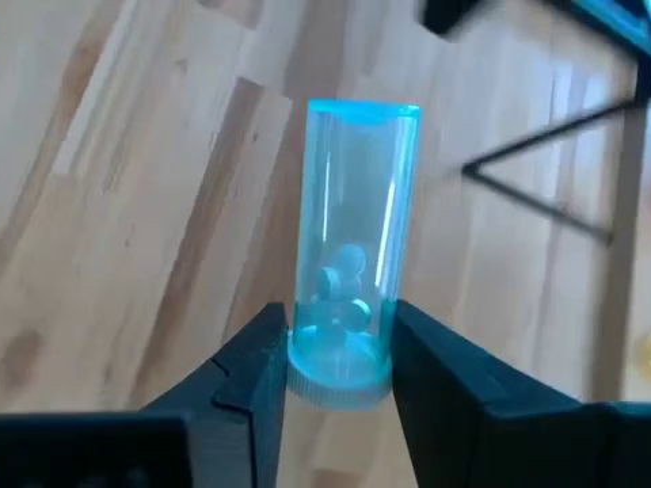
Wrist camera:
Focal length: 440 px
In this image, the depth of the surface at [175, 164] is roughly 28.6 centimeters.
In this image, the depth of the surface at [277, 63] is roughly 32.7 centimeters.
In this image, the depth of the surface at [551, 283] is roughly 41.1 centimeters.
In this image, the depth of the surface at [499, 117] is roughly 41.1 centimeters.
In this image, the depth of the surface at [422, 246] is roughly 35.8 centimeters.
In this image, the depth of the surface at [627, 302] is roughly 22.6 centimeters.
